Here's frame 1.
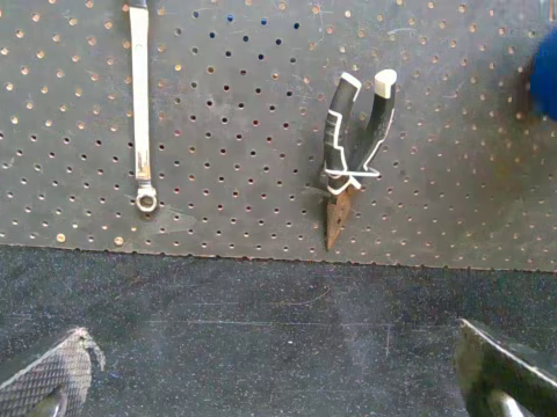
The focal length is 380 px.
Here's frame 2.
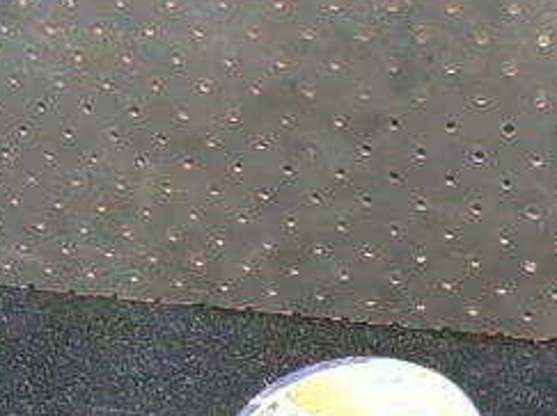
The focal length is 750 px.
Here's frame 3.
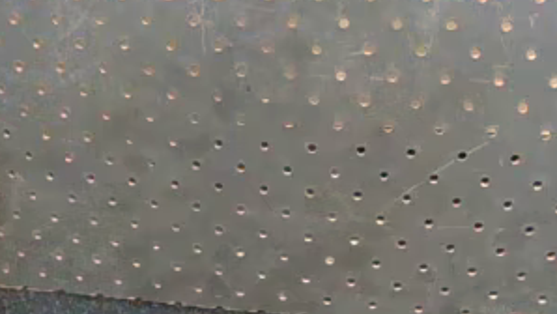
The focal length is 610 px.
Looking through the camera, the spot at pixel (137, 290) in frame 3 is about 37.8cm away.
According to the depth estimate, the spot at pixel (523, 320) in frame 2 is 34.8cm from the camera.
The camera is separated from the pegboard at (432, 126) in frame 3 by 32.2cm.
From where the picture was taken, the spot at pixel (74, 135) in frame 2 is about 41.0cm away.
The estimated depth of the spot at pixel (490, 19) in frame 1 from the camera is 30.5cm.
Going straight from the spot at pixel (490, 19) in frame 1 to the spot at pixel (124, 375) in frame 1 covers 38.2cm.
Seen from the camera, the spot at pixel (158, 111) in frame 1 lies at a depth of 30.6cm.
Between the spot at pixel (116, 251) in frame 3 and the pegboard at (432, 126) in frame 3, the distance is 20.1cm.
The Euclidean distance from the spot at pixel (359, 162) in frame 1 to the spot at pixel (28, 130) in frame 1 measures 27.8cm.
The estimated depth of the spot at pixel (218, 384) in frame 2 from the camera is 35.8cm.
